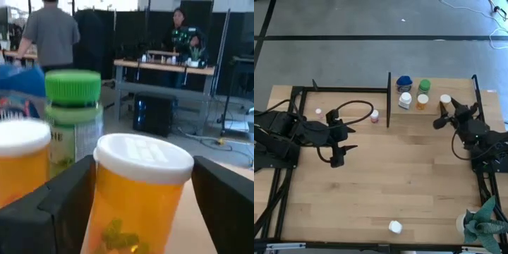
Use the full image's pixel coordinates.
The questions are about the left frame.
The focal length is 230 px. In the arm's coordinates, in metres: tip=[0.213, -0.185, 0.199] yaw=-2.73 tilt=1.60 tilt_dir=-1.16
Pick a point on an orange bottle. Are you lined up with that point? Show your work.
Orange bottle: at (134, 194)
Going straight down, the gripper lands at: (144, 164)
Error right in the image ≈ -0.006 m
Error up in the image ≈ -0.020 m
Image right, in the arm's axes = (cos(yaw), sin(yaw)) = (cos(-2.73), sin(-2.73)) = (-0.916, -0.400)
Image up, in the arm's axes = (-sin(yaw), cos(yaw)) = (0.400, -0.916)
Move = error right × image right + error up × image up = -0.006 × (-0.916, -0.400) + (-0.020) × (0.400, -0.916) = (-0.003, 0.021) m
Goal = tip + move = (0.213, -0.185) + (-0.003, 0.021) = (0.210, -0.164) m
Length of the move = √((-0.003)² + 0.021²) = 0.021 m
Lined up (within 0.02 m)? 0.021 ≥ 0.02, so no
